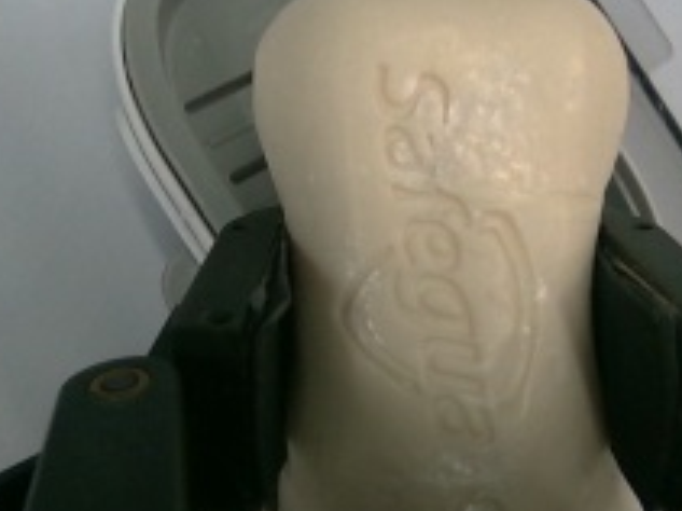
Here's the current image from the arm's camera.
Query: Is the spot at pixel column 82, row 33 further back in the scene than the spot at pixel column 389, row 373? Answer yes or no.
Result: yes
Query: Give the depth of the spot at pixel column 59, row 428 relative to the camera.
Result: 6.1 cm, roughly.
Query: How far does the spot at pixel column 444, row 266 lie from the point of view of this shot?
Result: Looks like 7.0 cm.
Query: what is distance of the spot at pixel column 518, row 98 to the camera
Result: Estimated at 6.9 cm.
Query: If I'm looking through this camera, how far away is the spot at pixel column 250, row 486?
Result: Somewhere near 7.3 cm.
Query: What's the range from the camera to the spot at pixel column 564, row 380?
Result: 7.3 cm.
